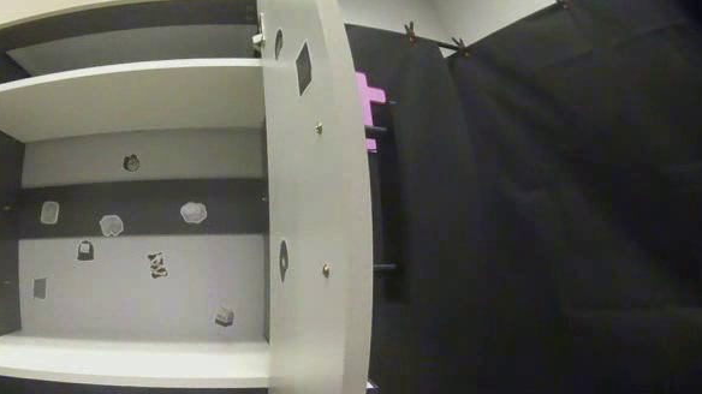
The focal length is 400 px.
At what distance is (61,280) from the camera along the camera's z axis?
0.594m

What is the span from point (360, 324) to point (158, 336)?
605 millimetres

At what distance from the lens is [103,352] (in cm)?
45.7

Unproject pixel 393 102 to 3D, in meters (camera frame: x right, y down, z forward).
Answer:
(0.155, -0.342, 1.214)

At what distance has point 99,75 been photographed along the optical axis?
428mm

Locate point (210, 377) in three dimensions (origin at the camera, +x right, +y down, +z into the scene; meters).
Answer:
(-0.161, 0.251, 0.397)

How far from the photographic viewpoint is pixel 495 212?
1171 mm

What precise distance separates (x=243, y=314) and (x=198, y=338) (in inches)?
4.21

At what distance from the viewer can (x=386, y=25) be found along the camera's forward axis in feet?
4.644

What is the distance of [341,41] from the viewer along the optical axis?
0.243 m

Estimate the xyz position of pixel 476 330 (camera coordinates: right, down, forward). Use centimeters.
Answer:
(42.0, 42.9, 110.0)

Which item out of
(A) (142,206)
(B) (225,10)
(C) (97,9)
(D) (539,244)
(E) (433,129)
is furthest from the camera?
(E) (433,129)

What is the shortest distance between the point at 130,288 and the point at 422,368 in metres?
0.853

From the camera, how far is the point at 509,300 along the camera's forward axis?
1065mm

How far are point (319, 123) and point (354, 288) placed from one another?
13.0cm

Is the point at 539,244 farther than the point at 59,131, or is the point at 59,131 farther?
the point at 539,244

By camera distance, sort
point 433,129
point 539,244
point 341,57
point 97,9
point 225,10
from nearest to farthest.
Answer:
point 341,57
point 97,9
point 225,10
point 539,244
point 433,129

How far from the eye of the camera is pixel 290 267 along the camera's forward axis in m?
0.348

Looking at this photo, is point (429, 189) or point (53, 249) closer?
point (53, 249)

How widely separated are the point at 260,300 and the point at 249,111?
16.70 inches

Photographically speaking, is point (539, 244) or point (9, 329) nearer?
point (9, 329)

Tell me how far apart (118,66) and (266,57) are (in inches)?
7.97

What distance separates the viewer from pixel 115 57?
0.614 m
